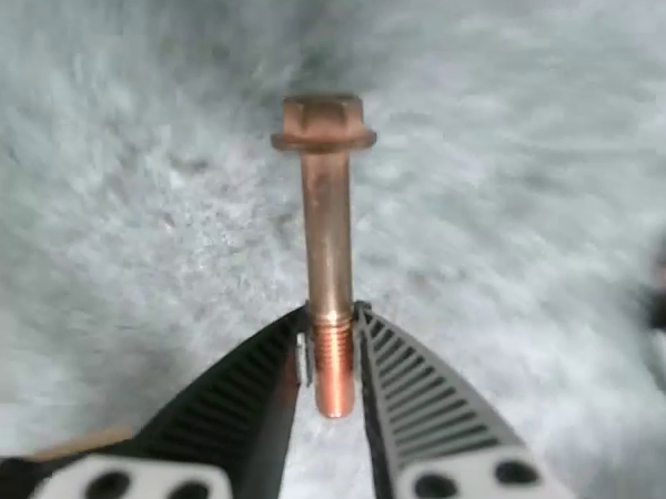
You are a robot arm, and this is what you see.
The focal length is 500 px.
How much further away from here is the spot at (19, 449) than the spot at (602, 242)? Just about 5.7 cm.
How much further away from here is the spot at (513, 322) than the spot at (256, 139)? Just about 2.5 cm.
Estimate the distance from the camera to the spot at (157, 121). The camera is 14.8 cm from the spot at (157, 121).
What's the camera's distance to the spot at (653, 153)? 14.5 cm, roughly.
Find the depth of the spot at (343, 8). 13.1 cm.
